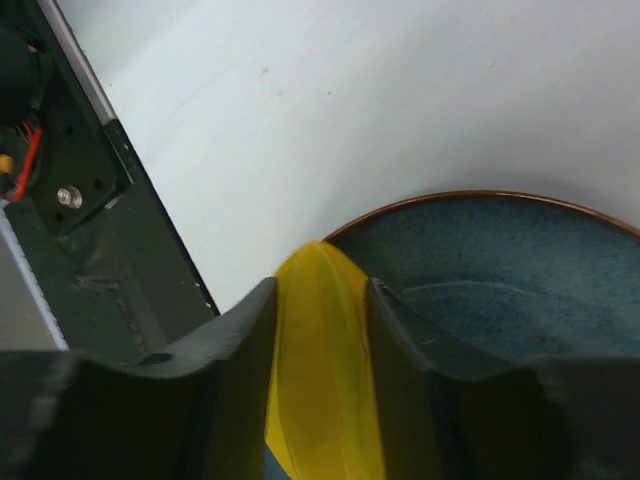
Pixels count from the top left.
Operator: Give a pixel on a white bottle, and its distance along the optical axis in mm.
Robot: Not visible
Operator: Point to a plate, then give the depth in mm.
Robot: <520, 270>, 160 mm
